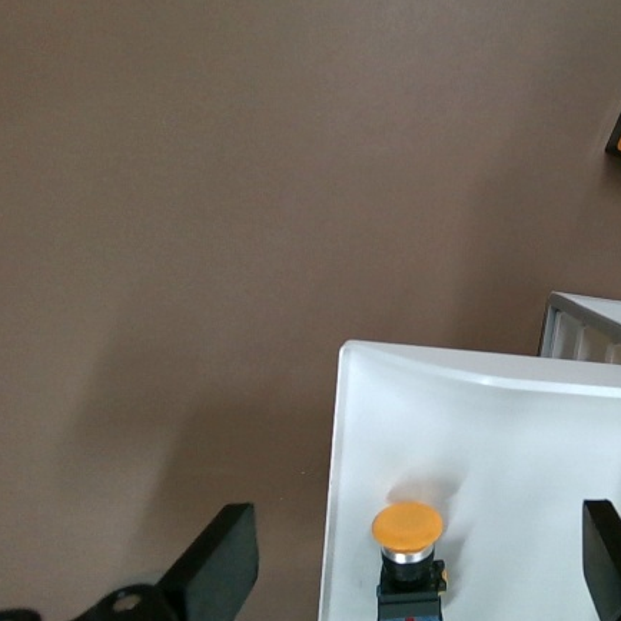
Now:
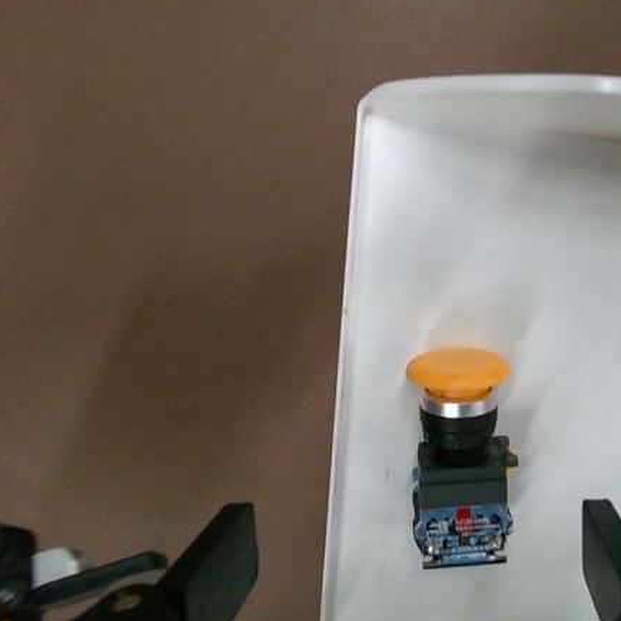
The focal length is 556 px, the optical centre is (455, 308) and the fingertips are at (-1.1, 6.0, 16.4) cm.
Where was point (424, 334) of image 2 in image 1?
[386, 490]
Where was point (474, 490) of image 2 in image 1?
[416, 607]
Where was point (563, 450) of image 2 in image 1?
[484, 567]
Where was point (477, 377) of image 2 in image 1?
[417, 539]
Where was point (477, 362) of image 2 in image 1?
[418, 526]
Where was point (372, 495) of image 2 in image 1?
[350, 597]
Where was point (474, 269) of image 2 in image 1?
[421, 449]
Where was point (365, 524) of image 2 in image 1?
[345, 616]
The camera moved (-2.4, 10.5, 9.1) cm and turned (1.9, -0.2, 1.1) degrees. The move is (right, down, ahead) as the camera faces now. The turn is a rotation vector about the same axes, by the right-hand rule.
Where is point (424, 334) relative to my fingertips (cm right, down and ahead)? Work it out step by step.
In image 1: (386, 490)
Lens distortion: small
Without the rotation = (386, 490) rotated by (-1.9, 0.2, -1.1) degrees = (391, 512)
Disparity in y = 512 − 334 = 178 px
Pixels from centre = 512 − 308 = 204 px
Depth = (focal length × move down − pixels from centre × move ahead) ÷ disparity = (556 × 10.5 − 204 × 9.1) ÷ 178 = (5838 − 1856.4) ÷ 178 = 3981.6 ÷ 178 = 22.4 cm
Right of the camera = (x − centre x) × depth ÷ focal length = (424 − 455) × 22.4 ÷ 556 = -1.2 cm
Down from the camera = (y − centre y) × depth ÷ focal length = (334 − 308) × 22.4 ÷ 556 = 1.0 cm
From the fingertips = (right, down, depth) − fingertips = (-1.2, 1.0, 22.4) − (-1.1, 6.0, 16.4) = (-0.1, -5.0, 6.0) cm
Between the fingers? no
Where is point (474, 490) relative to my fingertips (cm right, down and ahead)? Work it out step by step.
In image 1: (416, 607)
Lens distortion: small
Without the rotation = (416, 607) rotated by (-1.9, 0.2, -1.1) degrees = (423, 632)
Disparity in y = 632 − 490 = 142 px
Pixels from centre = 632 − 308 = 324 px
Depth = (focal length × move down − pixels from centre × move ahead) ÷ disparity = (556 × 10.5 − 324 × 9.1) ÷ 142 = (5838 − 2948.4) ÷ 142 = 2889.6 ÷ 142 = 20.3 cm
Right of the camera = (x − centre x) × depth ÷ focal length = (474 − 455) × 20.3 ÷ 556 = 0.7 cm
Down from the camera = (y − centre y) × depth ÷ focal length = (490 − 308) × 20.3 ÷ 556 = 6.6 cm
From the fingertips = (right, down, depth) − fingertips = (0.7, 6.6, 20.3) − (-1.1, 6.0, 16.4) = (1.8, 0.6, 3.9) cm
Between the fingers? no
